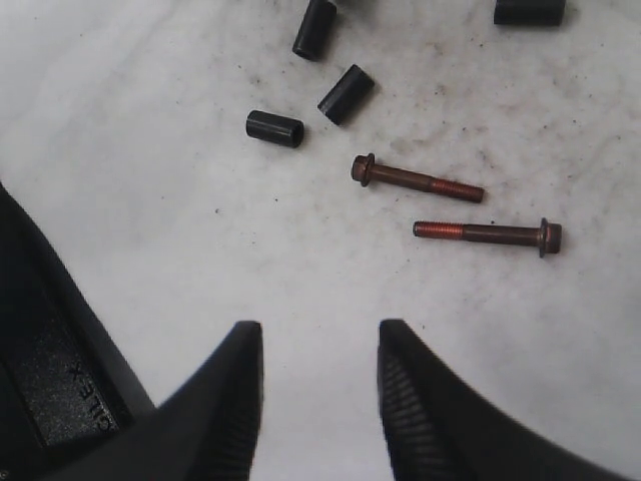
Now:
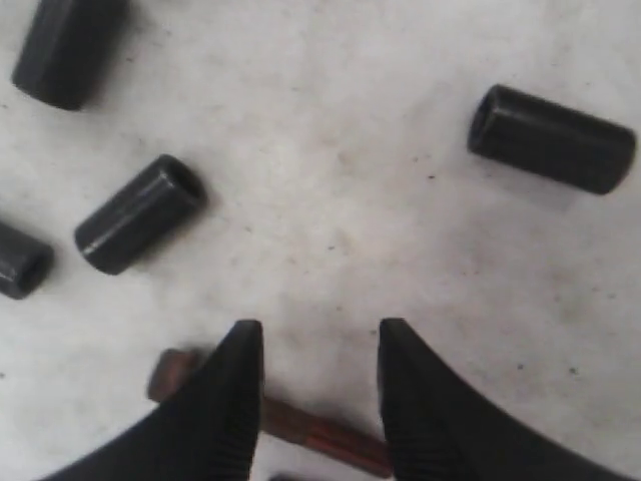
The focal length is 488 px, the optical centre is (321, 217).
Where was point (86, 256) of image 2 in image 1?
[324, 113]
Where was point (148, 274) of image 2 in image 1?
[348, 130]
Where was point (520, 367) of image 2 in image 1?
[549, 129]
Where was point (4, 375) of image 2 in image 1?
[277, 199]
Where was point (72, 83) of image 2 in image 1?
[315, 43]
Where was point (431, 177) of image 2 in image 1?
[481, 45]
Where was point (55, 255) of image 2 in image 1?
[304, 130]
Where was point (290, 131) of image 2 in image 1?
[410, 45]
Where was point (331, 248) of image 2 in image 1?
[435, 93]
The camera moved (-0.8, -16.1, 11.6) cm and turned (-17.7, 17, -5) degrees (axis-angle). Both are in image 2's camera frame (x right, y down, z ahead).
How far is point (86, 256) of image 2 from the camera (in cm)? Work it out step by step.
Match in image 1: (324, 113)
Lens distortion: small
With the camera's turn undone = (324, 113) rotated by (17.7, -17, 5) degrees = (183, -78)
Disparity in y = -78 − 256 = -334 px
Pixels from centre = -78 − 217 = -295 px
Depth = (focal length × move down − pixels from centre × move ahead) / disparity = (488 × (-16.1) − (-295) × 11.6) / (-334) = (-7856.8 − (-3422)) / (-334) = -4434.8 / (-334) = 13.3 cm
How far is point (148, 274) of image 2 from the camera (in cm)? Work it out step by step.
Match in image 1: (348, 130)
Lens distortion: small
With the camera's turn undone = (348, 130) rotated by (17.7, -17, 5) degrees = (210, -50)
Disparity in y = -50 − 274 = -324 px
Pixels from centre = -50 − 217 = -267 px
Depth = (focal length × move down − pixels from centre × move ahead) / disparity = (488 × (-16.1) − (-267) × 11.6) / (-324) = (-7856.8 − (-3097.2)) / (-324) = -4759.6 / (-324) = 14.7 cm
